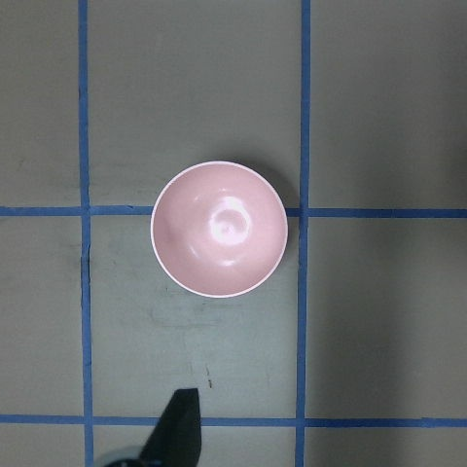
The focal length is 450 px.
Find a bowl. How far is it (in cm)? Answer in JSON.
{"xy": [219, 219], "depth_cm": 49.0}
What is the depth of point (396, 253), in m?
0.499
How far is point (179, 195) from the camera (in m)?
0.461
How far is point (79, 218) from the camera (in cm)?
49.6
